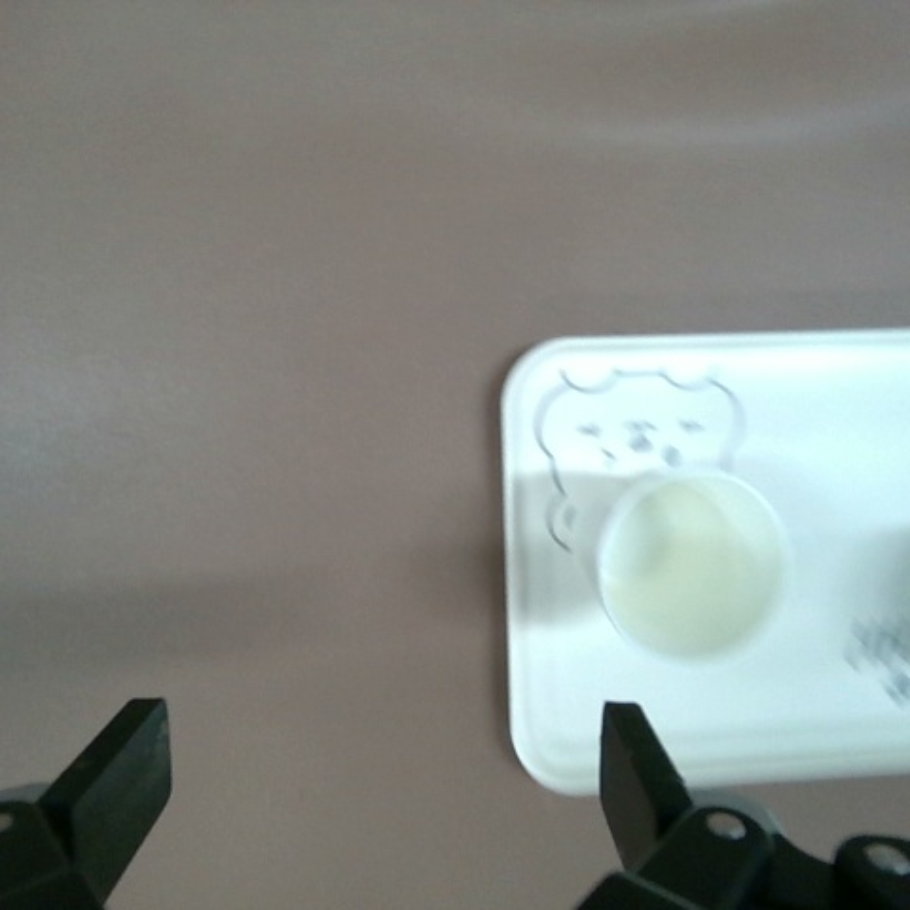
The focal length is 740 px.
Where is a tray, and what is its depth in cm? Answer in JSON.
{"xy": [882, 440], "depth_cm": 36.8}
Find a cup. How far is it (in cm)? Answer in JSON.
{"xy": [683, 558], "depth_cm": 36.4}
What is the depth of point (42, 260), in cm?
33.7
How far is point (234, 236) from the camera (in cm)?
34.2
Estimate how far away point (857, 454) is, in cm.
36.8
